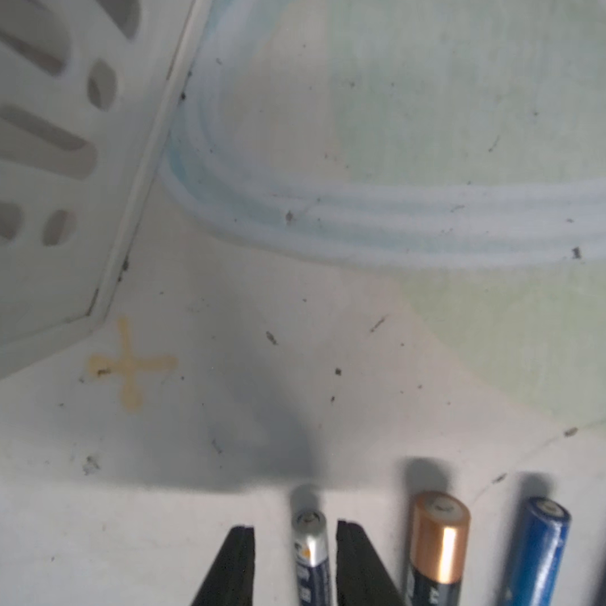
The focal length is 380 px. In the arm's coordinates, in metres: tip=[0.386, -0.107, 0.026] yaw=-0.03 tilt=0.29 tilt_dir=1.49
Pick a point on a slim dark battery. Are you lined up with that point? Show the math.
Slim dark battery: pixel (310, 563)
Where the gripper would land: (296, 489)
Error right in the picture ≈ 0.005 m
Error up in the picture ≈ -0.017 m
Picture right, in the arm's axes = (cos(yaw), sin(yaw)) = (cos(-0.03), sin(-0.03)) = (1.000, -0.030)
Picture up, in the arm's axes = (-sin(yaw), cos(yaw)) = (0.030, 1.000)
Move = error right * picture right + error up * picture up = 0.005 * (1.000, -0.030) + (-0.017) * (0.030, 1.000) = (0.004, -0.017) m
Target = tip + move = (0.386, -0.107) + (0.004, -0.017) = (0.390, -0.124) m
Distance to move = sqrt(0.004^2 + (-0.017)^2) = 0.017 m
Lined up (within 0.02 m)? 0.017 < 0.02, so yes
